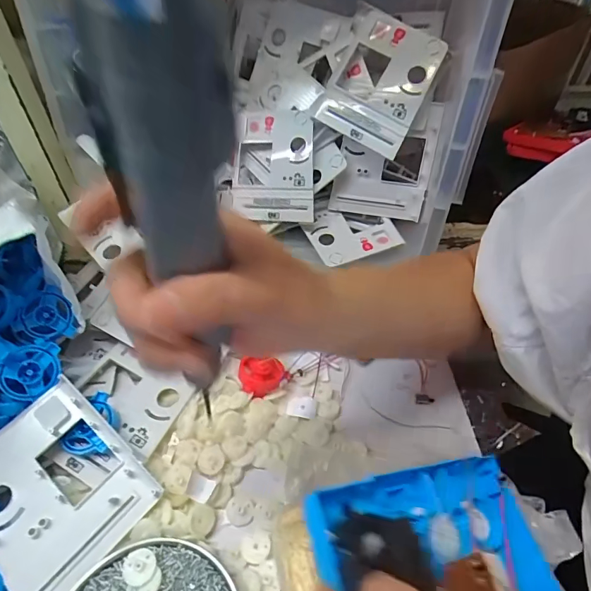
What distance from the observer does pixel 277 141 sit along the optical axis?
54.6cm

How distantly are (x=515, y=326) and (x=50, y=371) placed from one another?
0.406 metres

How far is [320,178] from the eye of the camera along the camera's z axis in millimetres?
557

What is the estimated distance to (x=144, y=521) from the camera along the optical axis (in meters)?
0.322

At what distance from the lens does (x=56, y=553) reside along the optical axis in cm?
31.3

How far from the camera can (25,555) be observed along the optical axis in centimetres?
31.0

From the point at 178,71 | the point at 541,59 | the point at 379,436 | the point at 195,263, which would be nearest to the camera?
the point at 178,71

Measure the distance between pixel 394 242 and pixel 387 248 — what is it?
16mm

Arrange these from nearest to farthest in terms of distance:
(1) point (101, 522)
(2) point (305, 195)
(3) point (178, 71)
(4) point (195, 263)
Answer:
1. (3) point (178, 71)
2. (4) point (195, 263)
3. (1) point (101, 522)
4. (2) point (305, 195)

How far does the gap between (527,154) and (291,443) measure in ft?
2.067

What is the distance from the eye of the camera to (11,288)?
38.8cm

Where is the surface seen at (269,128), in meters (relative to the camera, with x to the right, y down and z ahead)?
(-0.036, -0.227, 0.552)

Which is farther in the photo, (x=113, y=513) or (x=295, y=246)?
(x=295, y=246)

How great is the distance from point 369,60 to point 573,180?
34.0 cm

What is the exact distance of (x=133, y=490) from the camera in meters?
0.333

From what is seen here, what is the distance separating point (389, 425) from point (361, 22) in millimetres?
554

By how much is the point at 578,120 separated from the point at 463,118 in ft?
1.498

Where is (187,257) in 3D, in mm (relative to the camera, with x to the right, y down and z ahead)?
(-44, -16, 168)

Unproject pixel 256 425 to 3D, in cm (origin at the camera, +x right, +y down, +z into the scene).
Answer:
(-3.9, 12.8, 40.1)

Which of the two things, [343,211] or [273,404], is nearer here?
[273,404]

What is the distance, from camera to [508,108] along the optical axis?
673 mm

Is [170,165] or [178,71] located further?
[170,165]

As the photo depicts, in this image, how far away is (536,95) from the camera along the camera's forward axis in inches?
27.36
